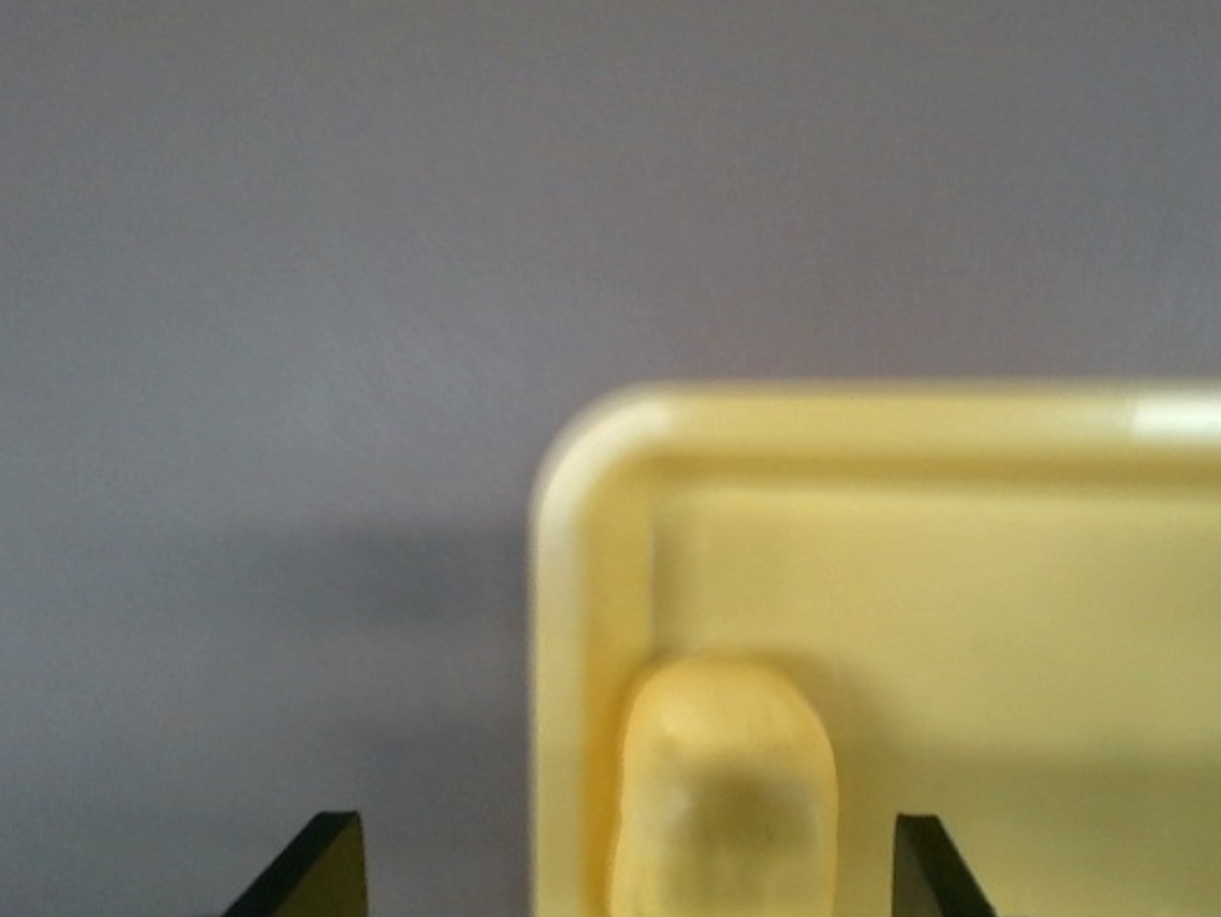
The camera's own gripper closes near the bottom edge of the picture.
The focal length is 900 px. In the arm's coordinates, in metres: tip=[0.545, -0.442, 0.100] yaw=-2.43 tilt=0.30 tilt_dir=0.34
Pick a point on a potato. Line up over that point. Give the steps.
Potato: at (720, 867)
Where the gripper would land: (723, 779)
Error right in the picture ≈ -0.001 m
Error up in the picture ≈ -0.023 m
Picture right, in the arm's axes = (cos(yaw), sin(yaw)) = (cos(-2.43), sin(-2.43)) = (-0.757, -0.653)
Picture up, in the arm's axes = (-sin(yaw), cos(yaw)) = (0.653, -0.757)
Move = error right × picture right + error up × picture up = -0.001 × (-0.757, -0.653) + (-0.023) × (0.653, -0.757) = (-0.014, 0.018) m
Target = tip + move = (0.545, -0.442) + (-0.014, 0.018) = (0.531, -0.424) m
Length of the move = √((-0.014)² + 0.018²) = 0.023 m
Lined up already (within 0.02 m)? 0.023 ≥ 0.02, so no
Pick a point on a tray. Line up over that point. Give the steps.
Tray: at (911, 430)
Where the gripper would land: (723, 779)
Error right in the picture ≈ 0.048 m
Error up in the picture ≈ 0.088 m
Picture right, in the arm's axes = (cos(yaw), sin(yaw)) = (cos(-2.43), sin(-2.43)) = (-0.757, -0.653)
Picture up, in the arm's axes = (-sin(yaw), cos(yaw)) = (0.653, -0.757)
Move = error right × picture right + error up × picture up = 0.048 × (-0.757, -0.653) + 0.088 × (0.653, -0.757) = (0.021, -0.098) m
Target = tip + move = (0.545, -0.442) + (0.021, -0.098) = (0.566, -0.540) m
Length of the move = √(0.021² + (-0.098)²) = 0.100 m
Lined up already (within 0.02 m)? 0.100 ≥ 0.02, so no
